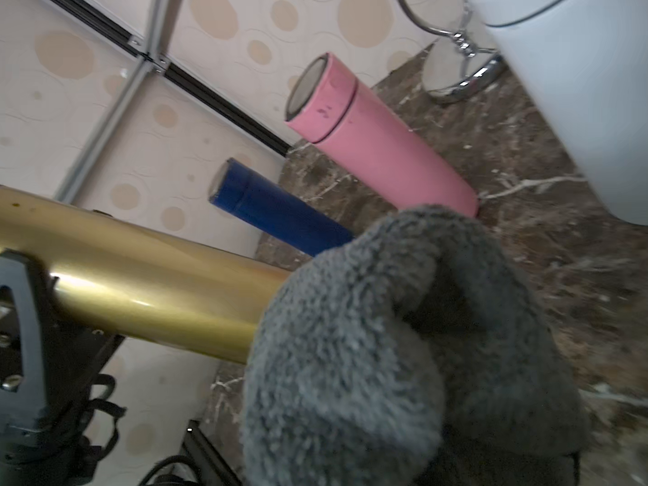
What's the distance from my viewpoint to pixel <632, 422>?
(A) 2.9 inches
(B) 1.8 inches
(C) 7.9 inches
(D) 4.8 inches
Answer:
(C) 7.9 inches
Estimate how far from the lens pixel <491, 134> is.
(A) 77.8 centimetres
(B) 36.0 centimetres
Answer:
(B) 36.0 centimetres
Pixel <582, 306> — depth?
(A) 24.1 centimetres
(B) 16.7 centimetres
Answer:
(A) 24.1 centimetres
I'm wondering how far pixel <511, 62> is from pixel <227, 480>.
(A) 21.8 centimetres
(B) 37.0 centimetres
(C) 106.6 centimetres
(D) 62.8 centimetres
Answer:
(D) 62.8 centimetres
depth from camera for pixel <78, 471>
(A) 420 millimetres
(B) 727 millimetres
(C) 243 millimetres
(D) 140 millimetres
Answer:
(C) 243 millimetres
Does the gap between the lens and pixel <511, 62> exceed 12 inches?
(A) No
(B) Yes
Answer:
(A) No
